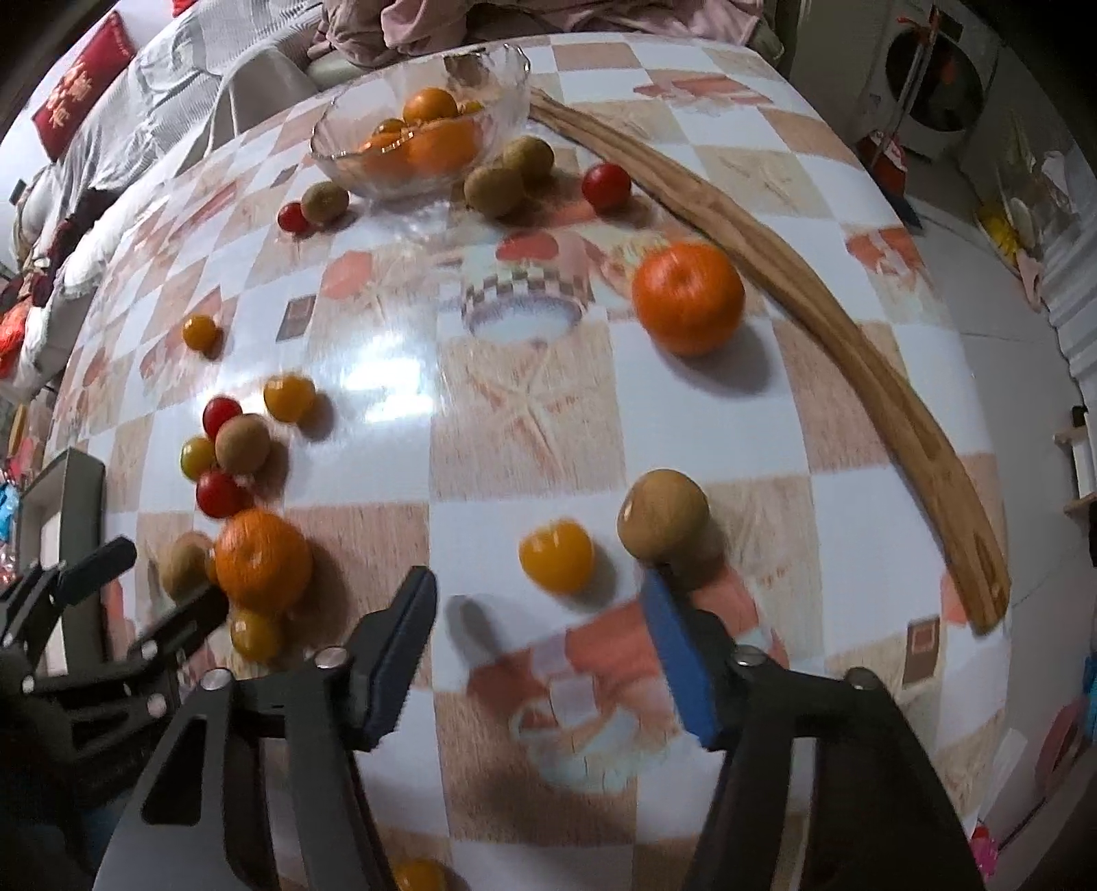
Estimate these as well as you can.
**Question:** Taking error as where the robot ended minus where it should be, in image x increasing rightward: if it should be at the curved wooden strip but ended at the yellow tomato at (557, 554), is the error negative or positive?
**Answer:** negative

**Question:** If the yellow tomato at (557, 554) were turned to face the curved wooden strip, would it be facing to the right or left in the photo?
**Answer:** right

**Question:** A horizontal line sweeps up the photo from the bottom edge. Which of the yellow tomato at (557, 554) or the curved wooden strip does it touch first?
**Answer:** the yellow tomato

